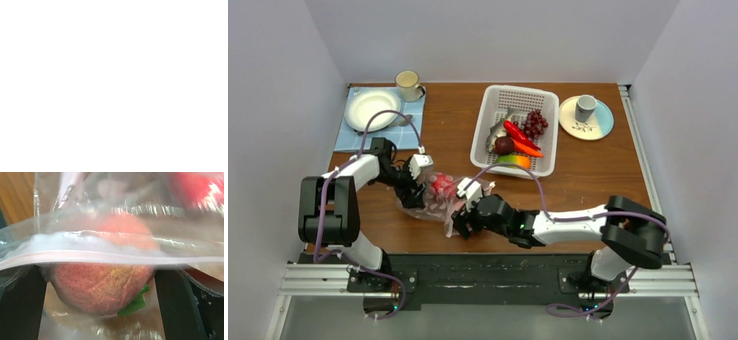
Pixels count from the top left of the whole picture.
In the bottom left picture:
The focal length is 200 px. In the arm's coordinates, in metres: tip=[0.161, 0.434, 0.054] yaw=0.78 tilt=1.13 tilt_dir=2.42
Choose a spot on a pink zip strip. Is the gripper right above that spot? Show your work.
Pink zip strip: at (90, 253)
Where the gripper would land: (109, 257)
Error right in the picture ≈ 0.001 m
Error up in the picture ≈ -0.006 m
Picture right, in the arm's axes = (cos(yaw), sin(yaw)) = (cos(0.78), sin(0.78)) = (0.711, 0.703)
Picture up, in the arm's axes = (-sin(yaw), cos(yaw)) = (-0.703, 0.711)
Move = error right · picture right + error up · picture up = 0.001 · (0.711, 0.703) + (-0.006) · (-0.703, 0.711) = (0.005, -0.004) m
Target = tip + move = (0.161, 0.434) + (0.005, -0.004) = (0.166, 0.430) m
Length of the move = √(0.005² + (-0.004)²) = 0.006 m
Lined up (within 0.02 m)? 0.006 < 0.02, so yes
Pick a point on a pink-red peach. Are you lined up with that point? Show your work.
Pink-red peach: at (99, 282)
Where the gripper would land: (109, 257)
Error right in the picture ≈ 0.006 m (measured in the arm's xy plane; from this camera angle, the point appears left of the landing spot)
Error up in the picture ≈ -0.021 m
Picture right, in the arm's axes = (cos(yaw), sin(yaw)) = (cos(0.78), sin(0.78)) = (0.711, 0.703)
Picture up, in the arm's axes = (-sin(yaw), cos(yaw)) = (-0.703, 0.711)
Move = error right · picture right + error up · picture up = 0.006 · (0.711, 0.703) + (-0.021) · (-0.703, 0.711) = (0.019, -0.011) m
Target = tip + move = (0.161, 0.434) + (0.019, -0.011) = (0.180, 0.423) m
Length of the move = √(0.019² + (-0.011)²) = 0.022 m
Lined up (within 0.02 m)? 0.022 ≥ 0.02, so no
